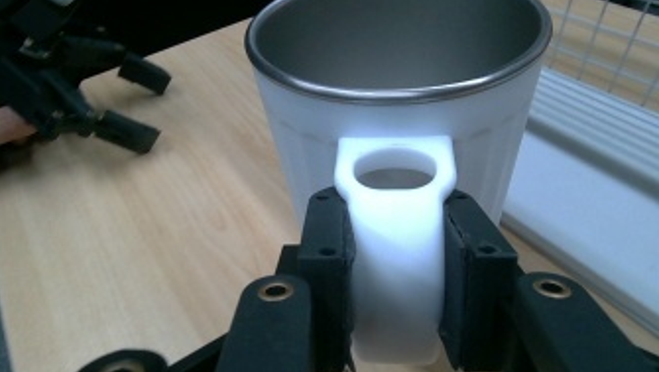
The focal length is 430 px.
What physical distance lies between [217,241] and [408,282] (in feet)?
0.70

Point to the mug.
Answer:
(398, 81)

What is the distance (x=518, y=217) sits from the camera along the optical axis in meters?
0.24

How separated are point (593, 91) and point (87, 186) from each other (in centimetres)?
38.4

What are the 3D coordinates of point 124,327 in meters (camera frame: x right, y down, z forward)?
(-0.111, 0.077, 0.237)

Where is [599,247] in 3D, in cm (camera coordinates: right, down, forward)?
(14.4, 3.3, 21.9)

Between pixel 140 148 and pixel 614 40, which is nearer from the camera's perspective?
pixel 140 148

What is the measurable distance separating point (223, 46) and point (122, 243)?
25.7 centimetres

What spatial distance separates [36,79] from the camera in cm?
29.1

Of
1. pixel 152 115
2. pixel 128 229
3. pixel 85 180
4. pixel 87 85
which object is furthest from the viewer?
pixel 87 85

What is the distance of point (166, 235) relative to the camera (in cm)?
28.0

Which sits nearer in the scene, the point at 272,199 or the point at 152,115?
the point at 272,199

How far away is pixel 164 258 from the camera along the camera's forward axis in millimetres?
267

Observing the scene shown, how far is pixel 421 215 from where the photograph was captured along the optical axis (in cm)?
7.7

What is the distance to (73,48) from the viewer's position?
0.33 meters

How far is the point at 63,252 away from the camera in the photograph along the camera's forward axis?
0.28 meters

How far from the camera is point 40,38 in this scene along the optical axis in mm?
294

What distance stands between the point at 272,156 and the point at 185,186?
0.214 feet
